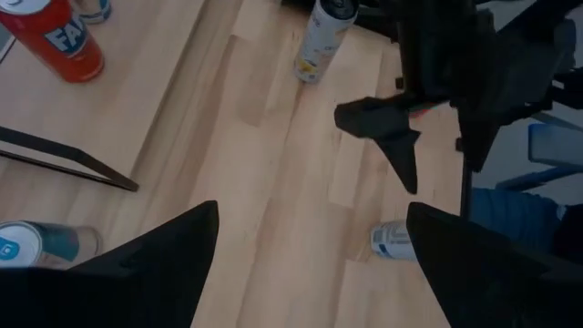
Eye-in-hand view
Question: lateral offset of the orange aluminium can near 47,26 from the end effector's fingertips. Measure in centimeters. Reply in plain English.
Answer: The left/right gap between the gripper fingers and the orange aluminium can near 47,26 measures 25.8 centimeters left.

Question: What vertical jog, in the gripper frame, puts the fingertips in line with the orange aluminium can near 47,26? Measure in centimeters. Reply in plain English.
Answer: In gripper coordinates, the vertical correction needed to align with the orange aluminium can near 47,26 is 8.7 centimeters up.

